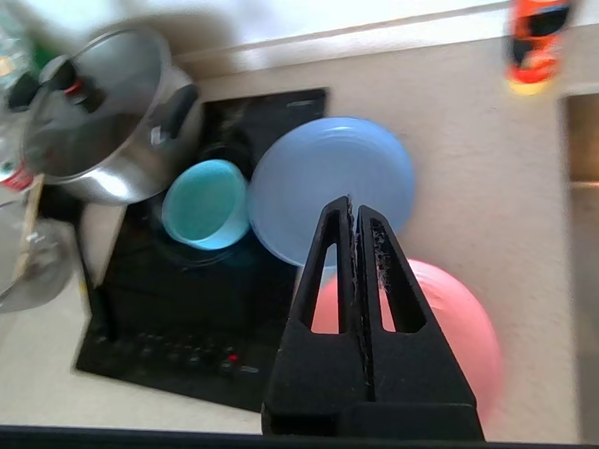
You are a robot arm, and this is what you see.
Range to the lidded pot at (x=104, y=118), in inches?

22.5 inches

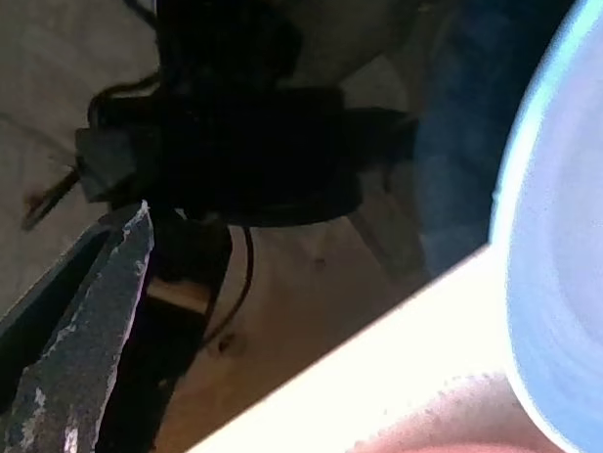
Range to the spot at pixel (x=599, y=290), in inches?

7.6 inches

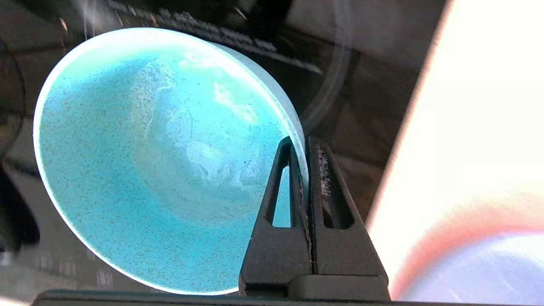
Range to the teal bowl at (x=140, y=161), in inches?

7.2 inches

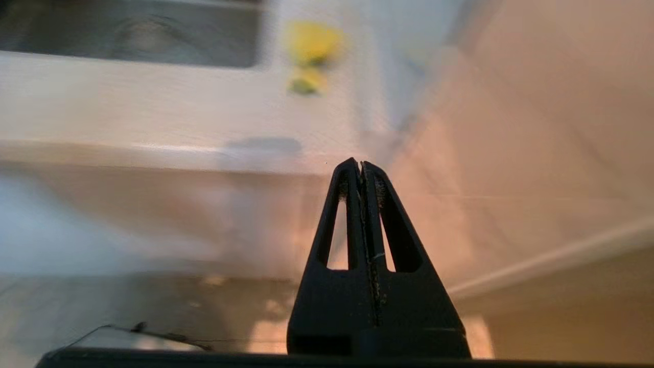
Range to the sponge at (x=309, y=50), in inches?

13.6 inches

